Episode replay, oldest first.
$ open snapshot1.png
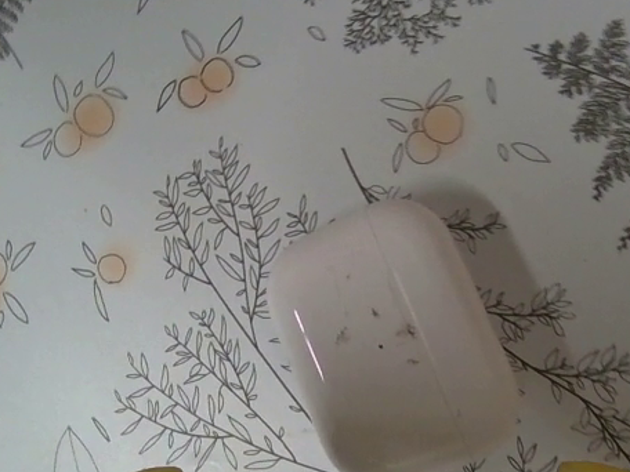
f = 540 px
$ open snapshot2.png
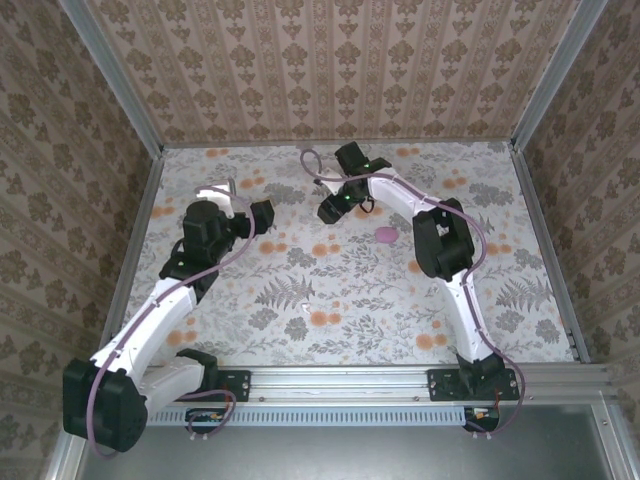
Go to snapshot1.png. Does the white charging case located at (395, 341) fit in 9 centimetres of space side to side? Yes
